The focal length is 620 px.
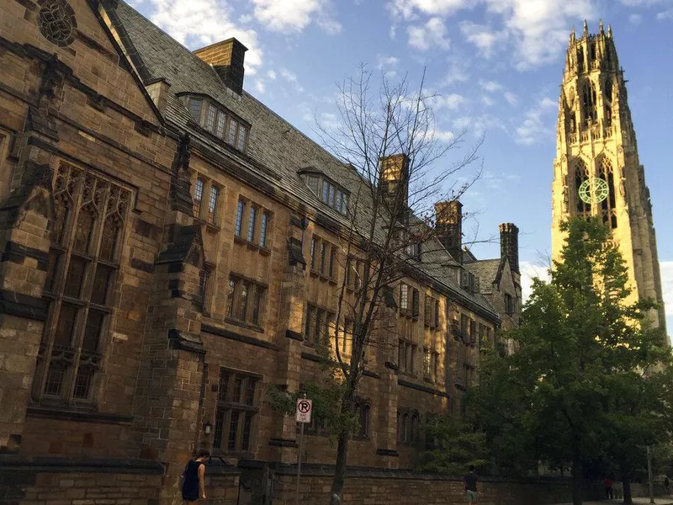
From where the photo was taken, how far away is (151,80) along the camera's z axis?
19.0 meters

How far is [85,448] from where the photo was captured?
47.8ft

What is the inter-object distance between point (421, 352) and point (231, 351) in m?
15.1

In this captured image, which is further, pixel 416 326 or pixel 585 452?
pixel 416 326

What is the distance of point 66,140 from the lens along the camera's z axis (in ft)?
49.9

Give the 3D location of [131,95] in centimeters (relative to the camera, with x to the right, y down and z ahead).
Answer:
(-562, -430, 1714)

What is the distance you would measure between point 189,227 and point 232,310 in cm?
387

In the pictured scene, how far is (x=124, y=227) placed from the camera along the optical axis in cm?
1644

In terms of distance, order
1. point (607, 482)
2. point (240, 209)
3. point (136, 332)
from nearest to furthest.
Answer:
point (136, 332) < point (240, 209) < point (607, 482)

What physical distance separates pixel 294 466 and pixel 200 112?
12011mm

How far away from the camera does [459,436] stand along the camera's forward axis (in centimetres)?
2945

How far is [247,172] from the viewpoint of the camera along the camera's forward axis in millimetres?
20953

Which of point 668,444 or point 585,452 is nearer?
point 585,452

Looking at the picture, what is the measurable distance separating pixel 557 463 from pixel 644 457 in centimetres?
644

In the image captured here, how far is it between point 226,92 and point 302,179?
4.95 m

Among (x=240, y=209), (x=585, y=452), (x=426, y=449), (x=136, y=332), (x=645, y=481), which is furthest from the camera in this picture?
(x=645, y=481)

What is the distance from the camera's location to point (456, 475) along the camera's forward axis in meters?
27.4

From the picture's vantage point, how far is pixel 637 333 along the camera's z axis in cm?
2781

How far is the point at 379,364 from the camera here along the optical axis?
2747cm

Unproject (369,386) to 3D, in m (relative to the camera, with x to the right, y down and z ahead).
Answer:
(1.41, 5.71, 26.56)

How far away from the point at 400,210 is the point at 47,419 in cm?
1074

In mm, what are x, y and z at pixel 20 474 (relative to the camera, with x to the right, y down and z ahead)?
(-5803, 4072, 11477)

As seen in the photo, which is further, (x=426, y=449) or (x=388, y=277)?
(x=426, y=449)
